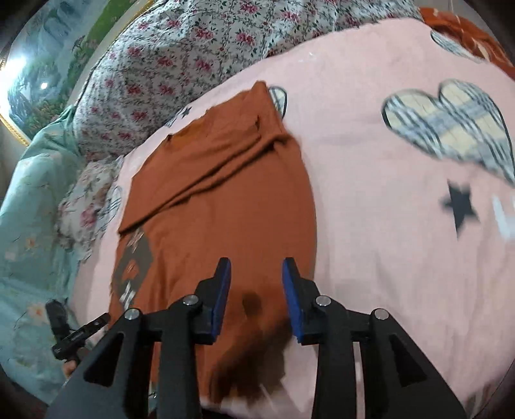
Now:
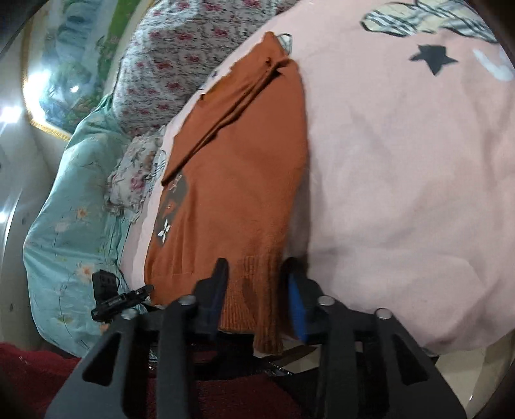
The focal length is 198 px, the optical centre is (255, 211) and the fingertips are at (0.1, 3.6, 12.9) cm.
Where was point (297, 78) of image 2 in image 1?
[301, 170]
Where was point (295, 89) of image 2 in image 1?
[297, 183]
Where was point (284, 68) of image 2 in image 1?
[283, 147]
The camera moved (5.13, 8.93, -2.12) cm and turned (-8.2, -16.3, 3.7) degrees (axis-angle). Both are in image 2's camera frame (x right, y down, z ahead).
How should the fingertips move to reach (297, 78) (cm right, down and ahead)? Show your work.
Same point in image 1: (301, 170)
Lens distortion: too large to triangulate
Estimated depth ≈ 19.2 cm
Right of the camera ≈ 5.0 cm
Down from the camera ≈ -15.6 cm
Offset = (right, down, depth) − fingertips = (5.0, -15.6, 19.2) − (0.1, 3.6, 12.9) = (4.9, -19.2, 6.3) cm
Is that point where the fingertips would close? no
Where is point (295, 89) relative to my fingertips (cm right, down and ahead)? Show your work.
Same point in image 1: (297, 183)
Lens distortion: significant, but it mostly cancels in the depth
Corrected for the turn = (297, 183) rotated by (8.2, 16.3, -3.7) degrees = (361, 143)
Shift in x = 361 − 295 = 66 px
Pixels from centre = 361 − 255 = 106 px
Depth = (focal length × move right − pixels from centre × move ahead) ÷ shift = (198 × 5.13 − 106 × (-2.12)) ÷ 66 = (1015.74 − (-224.72)) ÷ 66 = 1240.46 ÷ 66 = 18.8 cm
Right of the camera ≈ 4.4 cm
Down from the camera ≈ -13.6 cm
Offset = (right, down, depth) − fingertips = (4.4, -13.6, 18.8) − (0.1, 3.6, 12.9) = (4.3, -17.2, 5.9) cm
Is that point where the fingertips would close? no
